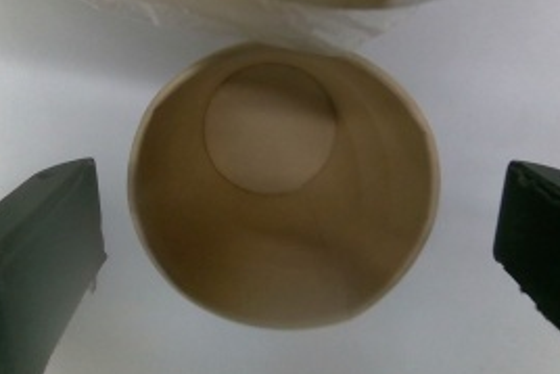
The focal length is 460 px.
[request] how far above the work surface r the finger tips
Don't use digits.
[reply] eight centimetres
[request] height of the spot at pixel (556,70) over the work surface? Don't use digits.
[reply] zero centimetres
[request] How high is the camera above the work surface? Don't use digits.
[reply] eighteen centimetres
